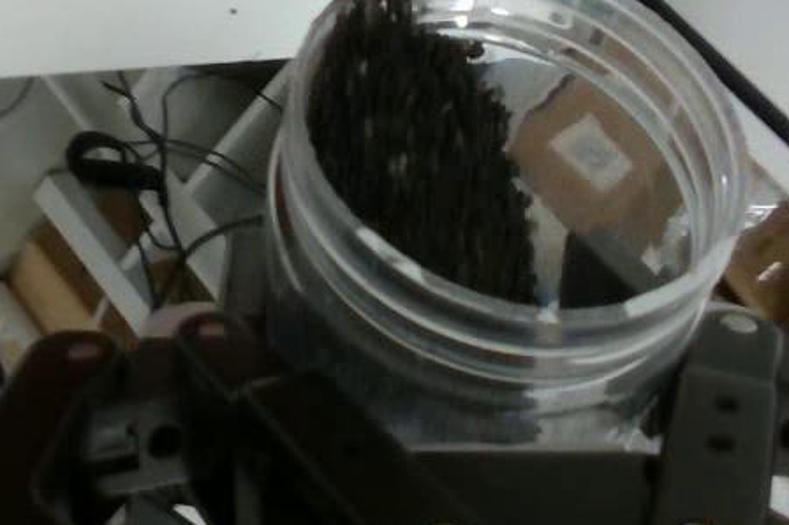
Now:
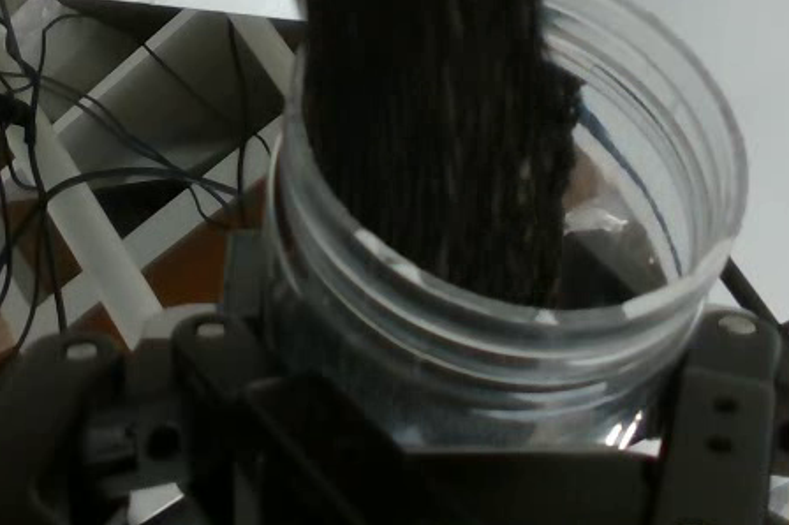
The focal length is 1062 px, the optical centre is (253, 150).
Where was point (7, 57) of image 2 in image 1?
[134, 126]
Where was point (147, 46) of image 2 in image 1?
[263, 95]
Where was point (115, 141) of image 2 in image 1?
[245, 191]
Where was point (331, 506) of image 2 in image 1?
on the gripper
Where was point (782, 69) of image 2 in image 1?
out of view
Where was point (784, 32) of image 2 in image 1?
out of view
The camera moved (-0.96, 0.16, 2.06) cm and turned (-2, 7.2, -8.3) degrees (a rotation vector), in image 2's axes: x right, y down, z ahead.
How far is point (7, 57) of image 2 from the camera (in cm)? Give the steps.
Same point in image 1: (134, 126)
Lens distortion: small
Corrected for the turn = (134, 126) rotated by (2, -7.2, 8.3) degrees = (4, 61)
Shift in y = 61 - 57 = 4 px, too small to triangulate
Estimated depth: about 84.9 cm
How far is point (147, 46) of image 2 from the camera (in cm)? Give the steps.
Same point in image 1: (263, 95)
Lens distortion: small
Corrected for the turn = (263, 95) rotated by (2, -7.2, 8.3) degrees = (140, 50)
Shift in x = 140 - 147 = -7 px, too small to triangulate
Estimated depth: about 139.6 cm
